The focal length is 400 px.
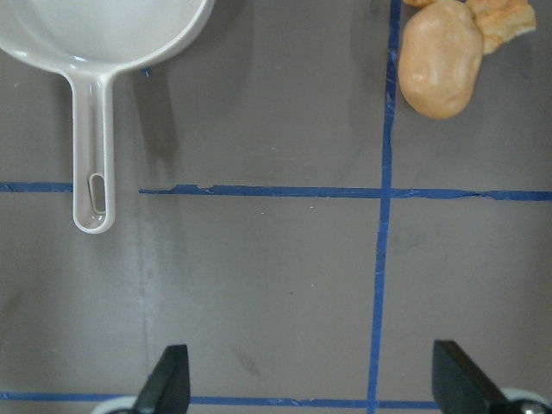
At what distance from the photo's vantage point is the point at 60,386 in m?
0.450

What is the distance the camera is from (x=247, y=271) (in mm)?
419

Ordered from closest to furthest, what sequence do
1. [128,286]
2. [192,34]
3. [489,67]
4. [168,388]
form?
1. [168,388]
2. [192,34]
3. [489,67]
4. [128,286]

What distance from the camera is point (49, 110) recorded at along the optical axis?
1.269ft

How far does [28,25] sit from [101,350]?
0.335 metres

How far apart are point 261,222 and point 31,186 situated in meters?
0.235

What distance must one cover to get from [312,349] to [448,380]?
32.2cm

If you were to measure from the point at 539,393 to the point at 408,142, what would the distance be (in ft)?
1.069

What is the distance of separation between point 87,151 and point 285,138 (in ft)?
0.577

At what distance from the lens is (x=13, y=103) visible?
386 millimetres

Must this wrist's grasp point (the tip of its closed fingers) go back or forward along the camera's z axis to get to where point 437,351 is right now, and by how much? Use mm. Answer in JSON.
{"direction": "back", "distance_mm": 20}

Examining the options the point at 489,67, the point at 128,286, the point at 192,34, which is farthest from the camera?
the point at 128,286

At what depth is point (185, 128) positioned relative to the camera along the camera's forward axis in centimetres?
38.8

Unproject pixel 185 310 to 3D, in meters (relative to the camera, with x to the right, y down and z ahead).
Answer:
(-0.098, 0.109, 0.429)

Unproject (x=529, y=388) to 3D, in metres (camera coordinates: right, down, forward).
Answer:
(0.283, 0.202, 0.447)

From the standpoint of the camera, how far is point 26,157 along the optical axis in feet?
1.302

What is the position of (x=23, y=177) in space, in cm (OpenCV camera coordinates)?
(-25.4, -3.1, 40.1)

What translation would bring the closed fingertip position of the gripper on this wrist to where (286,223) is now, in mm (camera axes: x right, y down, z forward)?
(-2, -42, 247)

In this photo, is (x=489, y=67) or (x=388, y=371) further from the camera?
(x=388, y=371)

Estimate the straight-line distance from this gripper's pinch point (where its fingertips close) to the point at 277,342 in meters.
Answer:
0.290

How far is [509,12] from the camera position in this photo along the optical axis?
344 millimetres

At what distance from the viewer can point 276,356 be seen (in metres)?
0.439

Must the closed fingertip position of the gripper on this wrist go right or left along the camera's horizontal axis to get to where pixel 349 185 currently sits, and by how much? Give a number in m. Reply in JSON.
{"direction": "right", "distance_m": 0.060}

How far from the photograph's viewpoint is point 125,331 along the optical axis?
0.435 m

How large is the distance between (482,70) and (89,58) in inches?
14.53

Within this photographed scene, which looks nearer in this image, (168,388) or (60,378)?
(168,388)

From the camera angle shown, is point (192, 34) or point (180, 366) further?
point (192, 34)
